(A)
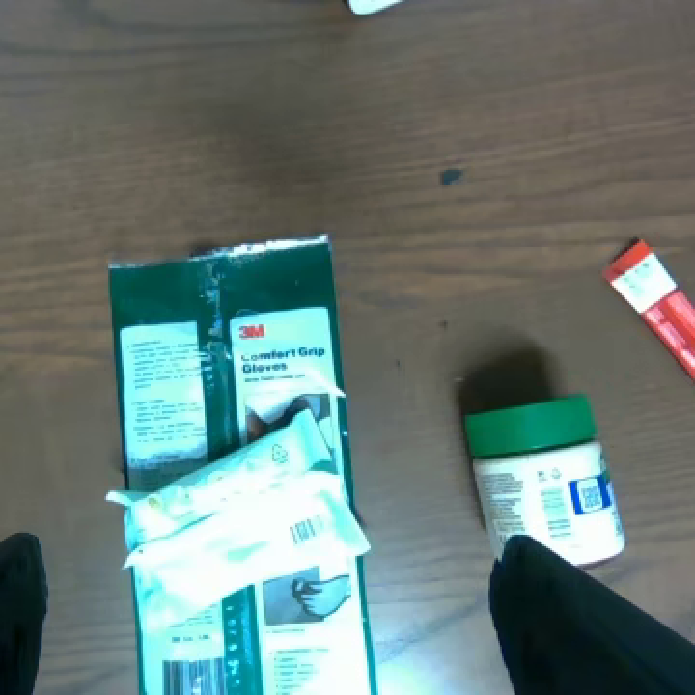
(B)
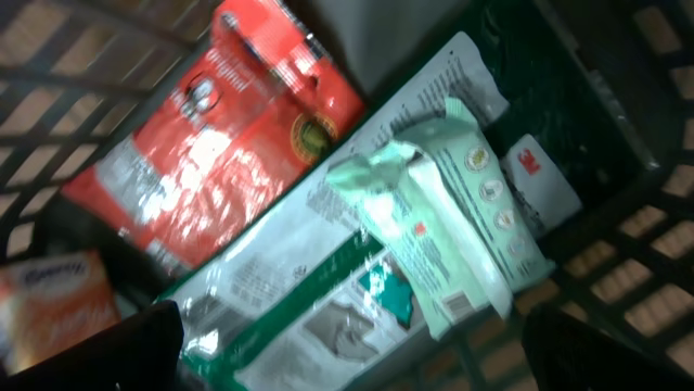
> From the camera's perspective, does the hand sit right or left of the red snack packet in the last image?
right
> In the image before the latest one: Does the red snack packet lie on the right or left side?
right
